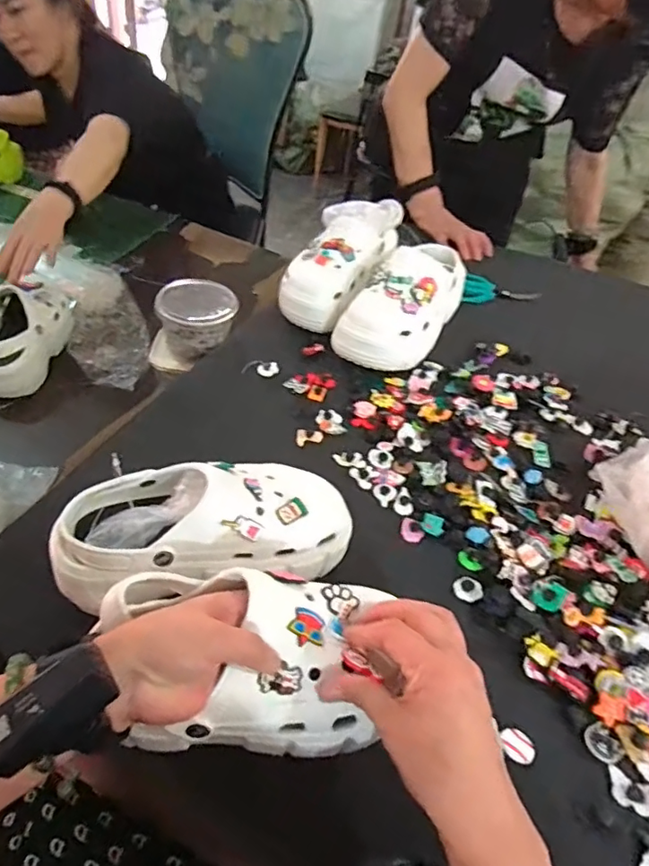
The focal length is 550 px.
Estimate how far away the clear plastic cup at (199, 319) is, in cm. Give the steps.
Edges: (181, 279), (180, 372)
Real span ~ 13.7 cm
Apparent span = sqrt((181 - 180)**2 + (372 - 279)**2) = 93 px
Depth = focal length * real span / apparent span = 550 * 13.7 / 93 = 81.0 cm
